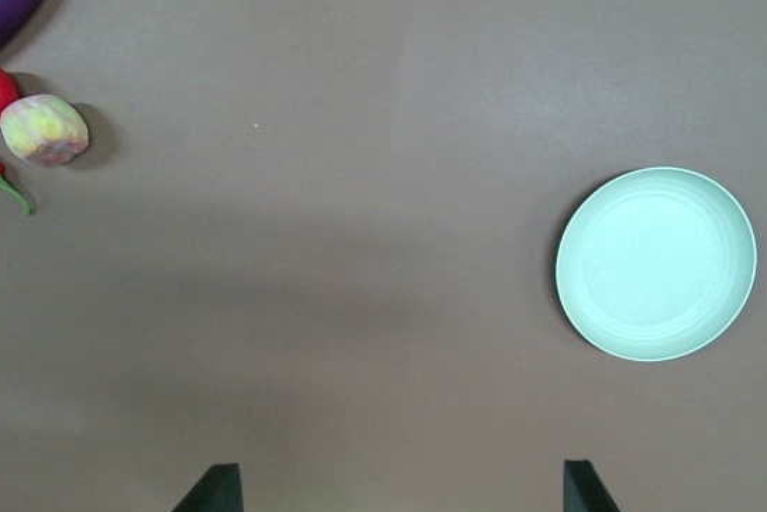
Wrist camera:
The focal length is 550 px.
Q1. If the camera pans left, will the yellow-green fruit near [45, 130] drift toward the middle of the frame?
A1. yes

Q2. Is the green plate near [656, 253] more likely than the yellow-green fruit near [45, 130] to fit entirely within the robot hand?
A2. no

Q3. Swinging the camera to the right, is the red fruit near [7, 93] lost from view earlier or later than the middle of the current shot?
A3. earlier

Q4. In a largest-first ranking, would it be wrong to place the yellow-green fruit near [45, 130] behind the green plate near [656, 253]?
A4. no

